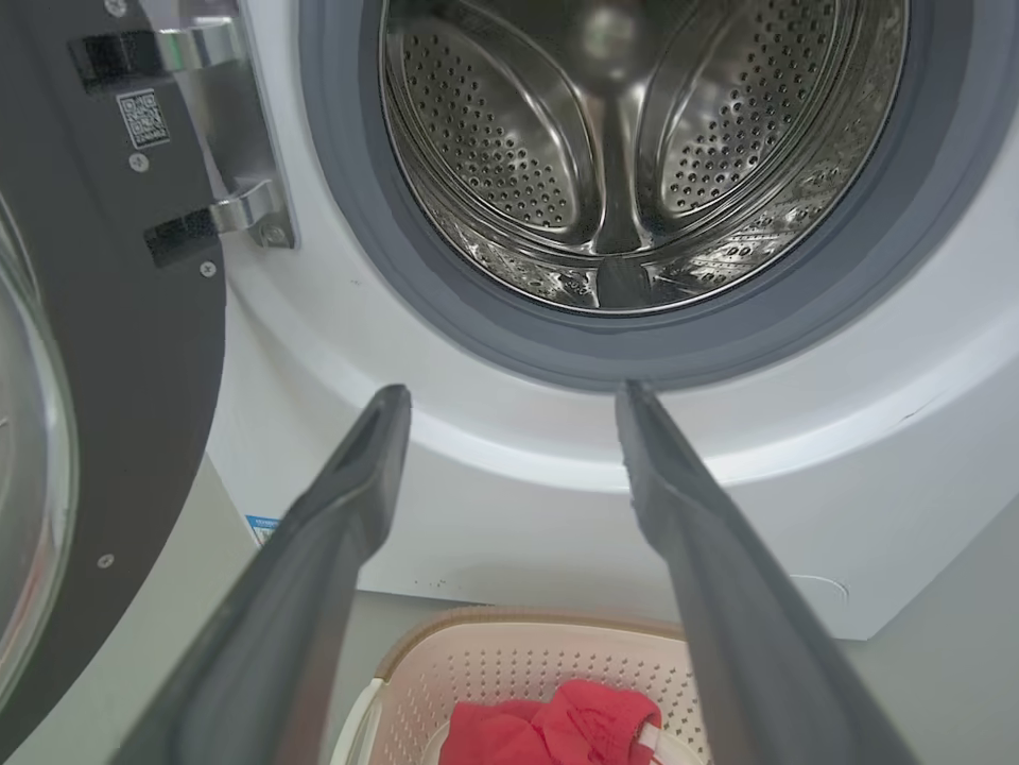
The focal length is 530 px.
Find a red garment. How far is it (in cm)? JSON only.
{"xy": [572, 731], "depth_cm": 39.2}
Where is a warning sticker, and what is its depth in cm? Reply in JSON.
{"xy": [142, 118], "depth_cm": 21.1}
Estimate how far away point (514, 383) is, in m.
0.366
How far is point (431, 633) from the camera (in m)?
0.394
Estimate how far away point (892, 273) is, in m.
0.286
